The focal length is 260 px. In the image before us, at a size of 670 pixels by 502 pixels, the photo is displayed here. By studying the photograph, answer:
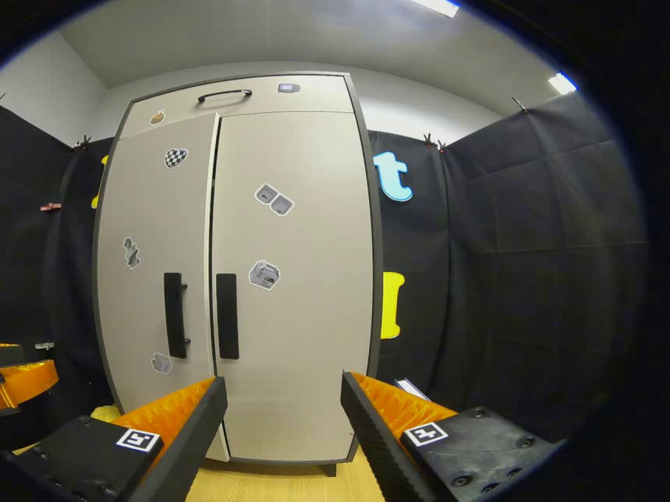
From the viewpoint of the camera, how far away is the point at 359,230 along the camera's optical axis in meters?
0.384

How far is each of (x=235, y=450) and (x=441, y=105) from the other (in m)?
2.472

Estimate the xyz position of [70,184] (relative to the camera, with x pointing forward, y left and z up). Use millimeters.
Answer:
(602, 1138, 388)

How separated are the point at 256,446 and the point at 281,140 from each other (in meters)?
0.624

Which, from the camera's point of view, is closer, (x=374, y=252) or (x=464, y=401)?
(x=374, y=252)

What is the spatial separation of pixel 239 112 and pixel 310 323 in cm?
45.3

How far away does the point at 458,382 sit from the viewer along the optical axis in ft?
2.999

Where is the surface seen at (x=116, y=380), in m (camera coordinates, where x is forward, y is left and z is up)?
(0.269, 0.389, -0.278)

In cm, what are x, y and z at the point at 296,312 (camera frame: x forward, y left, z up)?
(34.8, 5.3, -10.0)

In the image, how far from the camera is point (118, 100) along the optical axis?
79.8 centimetres

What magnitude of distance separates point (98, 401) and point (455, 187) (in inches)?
76.67

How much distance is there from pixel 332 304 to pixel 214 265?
186mm

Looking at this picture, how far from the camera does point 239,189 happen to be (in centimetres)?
35.1

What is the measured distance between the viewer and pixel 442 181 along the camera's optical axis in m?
1.173

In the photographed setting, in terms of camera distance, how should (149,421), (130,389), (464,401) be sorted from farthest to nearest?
(464,401)
(130,389)
(149,421)

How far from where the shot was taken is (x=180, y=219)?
1.014ft

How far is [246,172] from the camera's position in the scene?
14.04 inches

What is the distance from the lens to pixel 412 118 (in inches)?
50.12

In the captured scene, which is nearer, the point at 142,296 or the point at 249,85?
the point at 142,296

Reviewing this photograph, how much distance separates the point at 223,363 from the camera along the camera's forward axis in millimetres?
312

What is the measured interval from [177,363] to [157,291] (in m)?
0.131

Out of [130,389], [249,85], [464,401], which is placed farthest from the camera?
[464,401]

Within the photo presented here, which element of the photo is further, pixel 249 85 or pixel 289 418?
pixel 249 85
